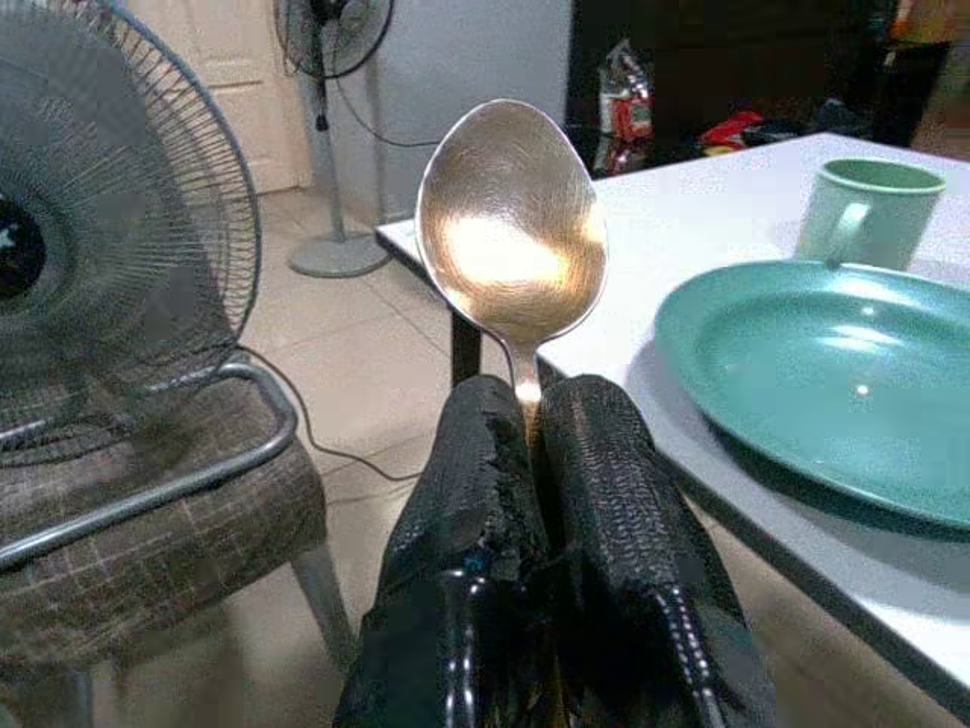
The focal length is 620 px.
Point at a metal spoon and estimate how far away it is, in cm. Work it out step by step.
Location: (513, 228)
Endpoints: (447, 134), (578, 322)
Apparent span = √((578 - 447)² + (322 - 134)²) = 229 px
Real span ≈ 4.8 cm
Depth = focal length · real span / apparent span = 620 · 4.8 / 229 = 13.0 cm
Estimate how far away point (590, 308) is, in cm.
13.0
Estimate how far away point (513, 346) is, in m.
0.121
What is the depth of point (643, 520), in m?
0.061
